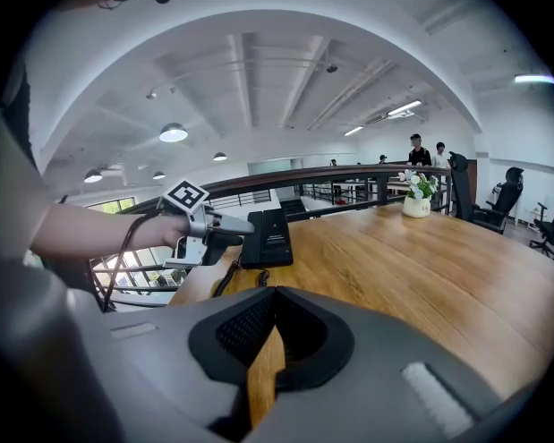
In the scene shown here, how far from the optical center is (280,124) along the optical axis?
5.12 meters

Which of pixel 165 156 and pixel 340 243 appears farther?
pixel 165 156

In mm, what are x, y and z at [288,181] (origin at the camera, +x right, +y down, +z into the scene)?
(55, -190, 624)

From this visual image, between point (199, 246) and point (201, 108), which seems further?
point (201, 108)

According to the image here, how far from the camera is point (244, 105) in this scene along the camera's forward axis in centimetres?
337.1

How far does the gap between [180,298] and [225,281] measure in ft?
0.34

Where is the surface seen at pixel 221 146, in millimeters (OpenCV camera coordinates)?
(-2286, -3103, 4951)

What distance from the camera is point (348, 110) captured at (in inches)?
143.07

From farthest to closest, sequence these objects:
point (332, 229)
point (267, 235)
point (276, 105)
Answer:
point (276, 105)
point (332, 229)
point (267, 235)

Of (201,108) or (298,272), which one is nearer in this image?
(298,272)

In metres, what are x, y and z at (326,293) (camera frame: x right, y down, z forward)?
(0.082, 0.119, 0.204)

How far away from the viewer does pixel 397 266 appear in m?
0.22

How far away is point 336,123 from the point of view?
15.500 feet

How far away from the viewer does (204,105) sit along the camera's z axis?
2.94 meters

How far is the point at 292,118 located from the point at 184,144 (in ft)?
14.68

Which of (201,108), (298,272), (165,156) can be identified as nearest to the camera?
(298,272)

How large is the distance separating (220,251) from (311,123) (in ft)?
21.34

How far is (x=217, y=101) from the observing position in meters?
2.96

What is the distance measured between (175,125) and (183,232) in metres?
2.76

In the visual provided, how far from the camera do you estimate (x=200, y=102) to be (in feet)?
9.10

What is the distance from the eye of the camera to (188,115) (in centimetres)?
306.1

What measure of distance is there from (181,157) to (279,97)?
441.5 cm

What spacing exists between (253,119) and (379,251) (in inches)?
232.11
